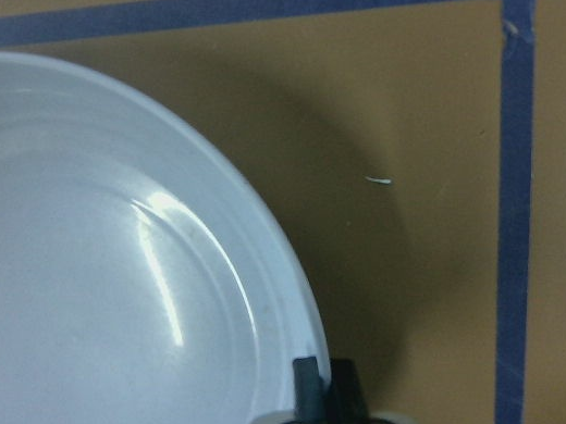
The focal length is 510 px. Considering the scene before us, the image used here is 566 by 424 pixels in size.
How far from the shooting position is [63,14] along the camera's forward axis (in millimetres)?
172

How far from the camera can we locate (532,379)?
17.6 centimetres

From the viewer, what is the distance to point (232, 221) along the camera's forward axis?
0.529 ft

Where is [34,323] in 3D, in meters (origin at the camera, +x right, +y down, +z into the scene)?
(-0.093, 0.042, 0.191)

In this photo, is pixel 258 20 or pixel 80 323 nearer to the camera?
pixel 258 20

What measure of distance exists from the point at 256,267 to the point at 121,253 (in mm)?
50

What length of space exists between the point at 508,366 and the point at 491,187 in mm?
64

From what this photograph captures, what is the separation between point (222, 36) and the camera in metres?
0.166

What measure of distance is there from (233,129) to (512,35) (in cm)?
9.3

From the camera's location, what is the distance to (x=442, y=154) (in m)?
0.164

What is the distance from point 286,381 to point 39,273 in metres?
0.098

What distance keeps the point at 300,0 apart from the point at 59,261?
12.3 centimetres

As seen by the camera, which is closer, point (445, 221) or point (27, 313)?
point (445, 221)

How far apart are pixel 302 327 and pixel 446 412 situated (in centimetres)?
7.0

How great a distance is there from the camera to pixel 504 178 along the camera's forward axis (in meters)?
0.163

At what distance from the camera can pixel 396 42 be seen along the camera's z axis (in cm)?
15.9

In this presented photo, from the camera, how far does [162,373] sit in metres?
0.185

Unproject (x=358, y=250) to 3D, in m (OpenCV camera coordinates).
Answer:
(0.026, 0.013, 0.175)

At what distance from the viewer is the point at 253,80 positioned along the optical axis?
168mm

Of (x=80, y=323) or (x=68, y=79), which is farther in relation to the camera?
(x=80, y=323)

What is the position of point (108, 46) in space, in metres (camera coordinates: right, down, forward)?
(-0.059, -0.056, 0.172)
